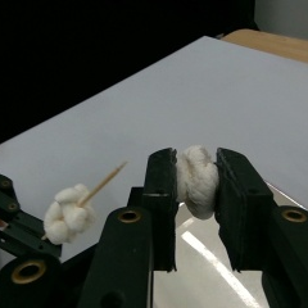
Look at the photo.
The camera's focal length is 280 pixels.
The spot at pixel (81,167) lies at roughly 38 centimetres from the camera.
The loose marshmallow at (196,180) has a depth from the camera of 9 centimetres.
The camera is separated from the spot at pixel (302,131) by 30 centimetres.
